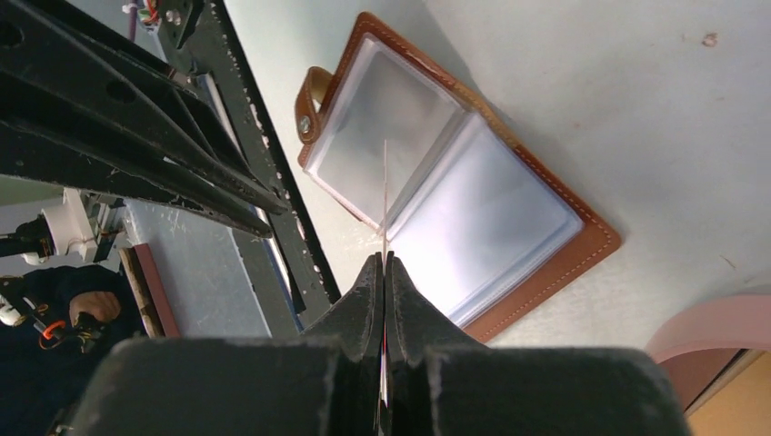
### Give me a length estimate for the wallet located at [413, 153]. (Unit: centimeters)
15.6 cm

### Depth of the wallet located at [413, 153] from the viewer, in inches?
7.9 in

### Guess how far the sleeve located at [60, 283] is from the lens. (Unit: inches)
33.9 in

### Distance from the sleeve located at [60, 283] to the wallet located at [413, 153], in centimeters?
100.8 cm

